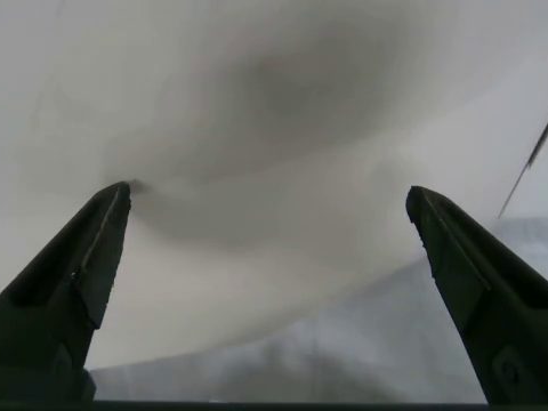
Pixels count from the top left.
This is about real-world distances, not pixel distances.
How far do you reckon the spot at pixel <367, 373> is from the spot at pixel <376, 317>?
8.8 cm.
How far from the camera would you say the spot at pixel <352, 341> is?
62.4 cm.
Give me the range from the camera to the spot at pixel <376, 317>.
61.7 cm.
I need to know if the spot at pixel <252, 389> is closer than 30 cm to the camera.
No.
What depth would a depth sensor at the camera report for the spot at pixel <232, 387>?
69.8 cm.
